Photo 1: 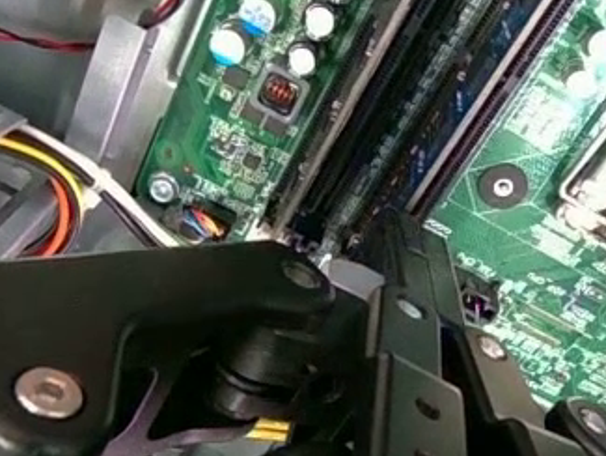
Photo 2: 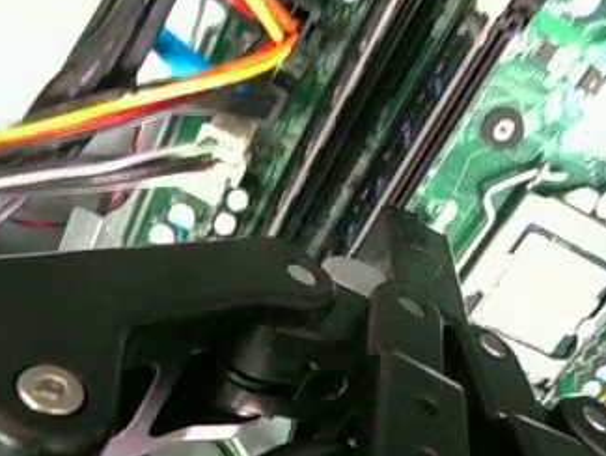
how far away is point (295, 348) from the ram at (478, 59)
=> 11.1 centimeters.
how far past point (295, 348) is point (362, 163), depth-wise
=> 9.9 centimeters.
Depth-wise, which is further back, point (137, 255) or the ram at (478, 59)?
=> The ram at (478, 59).
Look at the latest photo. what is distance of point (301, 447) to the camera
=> 8.7 centimeters.
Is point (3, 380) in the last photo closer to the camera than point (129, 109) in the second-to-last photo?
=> Yes.
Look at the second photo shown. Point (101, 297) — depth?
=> 9.1 centimeters.
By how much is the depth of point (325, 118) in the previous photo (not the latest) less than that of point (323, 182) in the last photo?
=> 5.0 centimeters.
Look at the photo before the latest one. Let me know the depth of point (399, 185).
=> 17.8 centimeters.
